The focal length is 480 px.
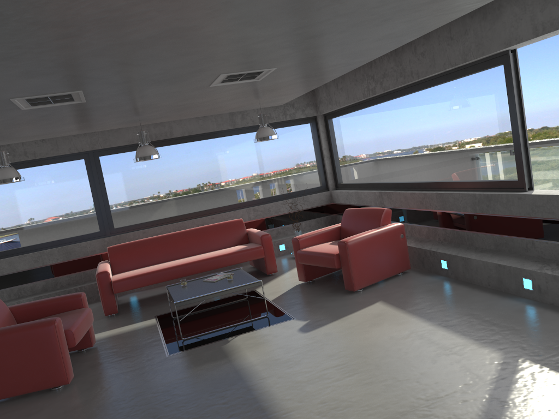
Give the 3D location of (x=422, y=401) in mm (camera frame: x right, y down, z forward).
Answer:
(964, 1296, 3269)

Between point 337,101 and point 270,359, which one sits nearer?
point 270,359

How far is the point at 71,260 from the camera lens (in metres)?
8.09

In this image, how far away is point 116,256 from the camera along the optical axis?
24.7ft

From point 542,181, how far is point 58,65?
7294 millimetres

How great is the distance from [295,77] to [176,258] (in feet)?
12.2

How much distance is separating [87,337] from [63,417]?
5.25 ft

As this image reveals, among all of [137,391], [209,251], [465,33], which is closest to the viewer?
[137,391]

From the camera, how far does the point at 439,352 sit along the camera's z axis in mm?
3935

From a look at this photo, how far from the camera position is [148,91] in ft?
15.6

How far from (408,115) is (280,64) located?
3.03 metres

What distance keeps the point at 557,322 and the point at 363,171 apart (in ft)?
15.7

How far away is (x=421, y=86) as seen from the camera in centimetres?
648

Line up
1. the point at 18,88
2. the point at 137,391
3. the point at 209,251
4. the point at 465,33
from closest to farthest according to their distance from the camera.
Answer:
the point at 18,88
the point at 137,391
the point at 465,33
the point at 209,251

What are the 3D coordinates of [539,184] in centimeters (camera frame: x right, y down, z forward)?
(420, -41, 782)

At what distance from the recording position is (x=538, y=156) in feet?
25.4

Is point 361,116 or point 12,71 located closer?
point 12,71

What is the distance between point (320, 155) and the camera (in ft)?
31.3

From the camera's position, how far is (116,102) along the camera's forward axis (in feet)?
16.5

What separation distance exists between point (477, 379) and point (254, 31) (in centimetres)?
287

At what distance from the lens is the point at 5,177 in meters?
6.20

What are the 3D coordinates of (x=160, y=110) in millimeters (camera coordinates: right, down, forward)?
(-1519, -1267, 6192)

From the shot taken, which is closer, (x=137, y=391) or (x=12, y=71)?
(x=12, y=71)
